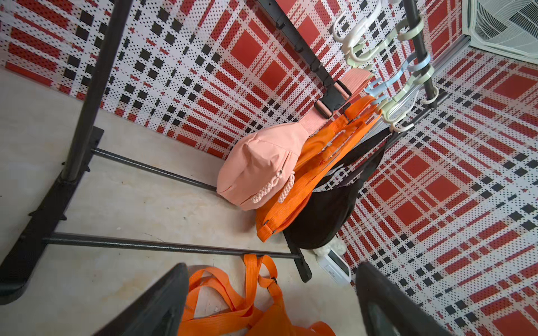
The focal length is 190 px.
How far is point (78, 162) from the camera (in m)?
0.286
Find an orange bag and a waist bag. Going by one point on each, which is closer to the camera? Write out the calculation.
Orange bag: at (269, 323), depth ≈ 36.6 cm
Waist bag: at (275, 215), depth ≈ 46.8 cm
Comparison: 36.6 < 46.8
Closer to the camera: orange bag
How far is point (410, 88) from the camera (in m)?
0.430
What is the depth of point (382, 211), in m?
0.800
